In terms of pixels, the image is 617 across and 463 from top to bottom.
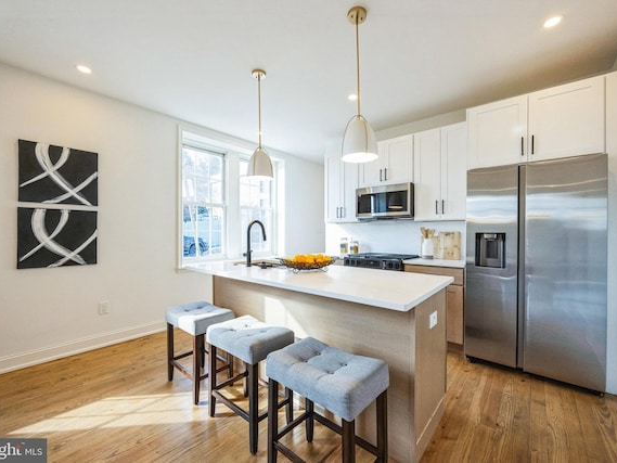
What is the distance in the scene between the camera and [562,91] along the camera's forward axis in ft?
7.17

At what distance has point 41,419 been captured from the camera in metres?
1.89

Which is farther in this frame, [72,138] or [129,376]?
[72,138]

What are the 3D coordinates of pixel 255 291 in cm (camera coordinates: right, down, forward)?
(-42, 48, 226)

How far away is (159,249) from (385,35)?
3.28 metres

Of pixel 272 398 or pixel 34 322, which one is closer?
pixel 272 398

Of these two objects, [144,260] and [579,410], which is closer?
[579,410]

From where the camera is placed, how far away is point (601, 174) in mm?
1975

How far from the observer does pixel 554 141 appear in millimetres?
2222

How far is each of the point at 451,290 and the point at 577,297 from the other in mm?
921

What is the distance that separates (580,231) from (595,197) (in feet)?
0.85

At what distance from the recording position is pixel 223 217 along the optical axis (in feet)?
14.3

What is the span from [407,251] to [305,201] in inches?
94.4

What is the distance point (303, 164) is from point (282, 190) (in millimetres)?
744

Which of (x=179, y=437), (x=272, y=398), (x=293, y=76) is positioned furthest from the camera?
(x=293, y=76)

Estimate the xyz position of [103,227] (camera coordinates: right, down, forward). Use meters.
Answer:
(-2.18, -0.05, 3.08)

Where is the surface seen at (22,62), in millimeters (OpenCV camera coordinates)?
(-2447, -1450, 2504)

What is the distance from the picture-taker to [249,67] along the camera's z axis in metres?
2.50

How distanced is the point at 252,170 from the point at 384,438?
2081mm

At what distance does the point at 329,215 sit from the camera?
4.40m

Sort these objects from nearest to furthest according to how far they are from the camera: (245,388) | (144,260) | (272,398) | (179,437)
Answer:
(272,398) < (179,437) < (245,388) < (144,260)

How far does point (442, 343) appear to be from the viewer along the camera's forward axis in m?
1.78

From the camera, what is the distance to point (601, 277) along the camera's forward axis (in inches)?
77.8
